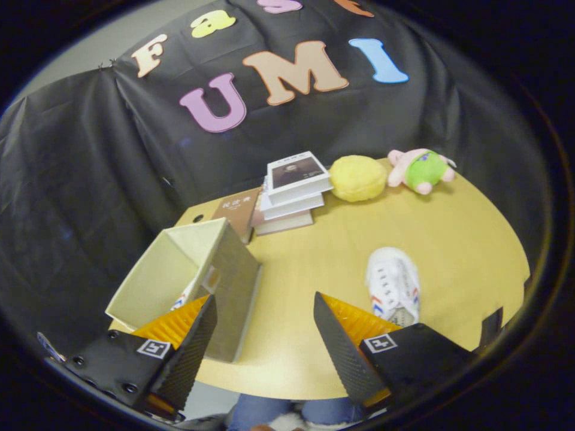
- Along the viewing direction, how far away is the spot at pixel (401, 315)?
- The spot at pixel (401, 315) sits about 9.0 inches away.
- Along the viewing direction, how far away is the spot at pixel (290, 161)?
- The spot at pixel (290, 161) sits about 27.5 inches away.
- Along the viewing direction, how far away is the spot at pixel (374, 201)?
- The spot at pixel (374, 201) sits about 20.9 inches away.
